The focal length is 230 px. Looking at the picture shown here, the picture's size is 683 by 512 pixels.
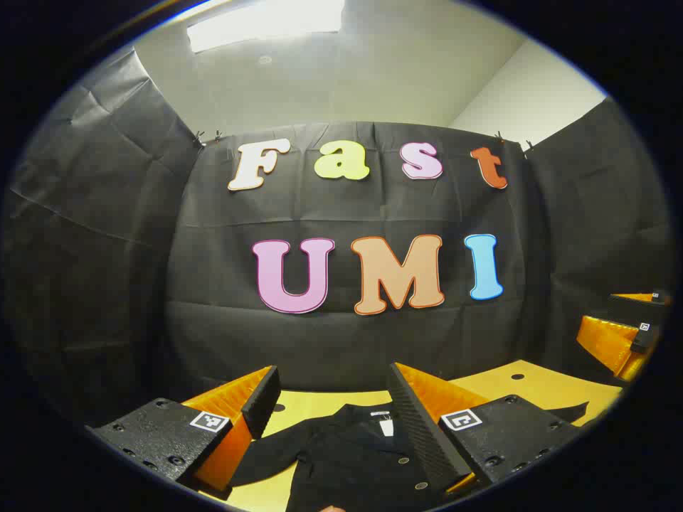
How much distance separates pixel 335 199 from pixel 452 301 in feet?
2.019

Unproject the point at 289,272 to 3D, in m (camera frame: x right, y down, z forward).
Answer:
(-0.184, 0.067, 0.775)

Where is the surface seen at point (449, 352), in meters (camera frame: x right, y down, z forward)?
(0.403, 0.402, 0.696)

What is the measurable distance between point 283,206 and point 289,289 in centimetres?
36.6

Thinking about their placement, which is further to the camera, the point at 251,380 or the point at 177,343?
the point at 177,343

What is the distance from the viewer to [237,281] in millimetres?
769

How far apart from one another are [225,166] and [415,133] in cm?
95.4

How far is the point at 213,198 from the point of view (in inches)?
34.36

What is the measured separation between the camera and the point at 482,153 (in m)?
0.851

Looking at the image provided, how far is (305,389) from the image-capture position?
0.669 meters

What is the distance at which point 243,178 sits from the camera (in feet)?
2.924

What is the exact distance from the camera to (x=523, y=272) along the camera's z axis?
27.26 inches

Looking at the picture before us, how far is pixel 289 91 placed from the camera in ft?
5.374

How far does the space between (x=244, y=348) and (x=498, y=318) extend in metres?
0.965

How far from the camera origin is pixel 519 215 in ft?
2.392

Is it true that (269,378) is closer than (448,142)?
Yes

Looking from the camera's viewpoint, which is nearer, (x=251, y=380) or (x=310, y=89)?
(x=251, y=380)
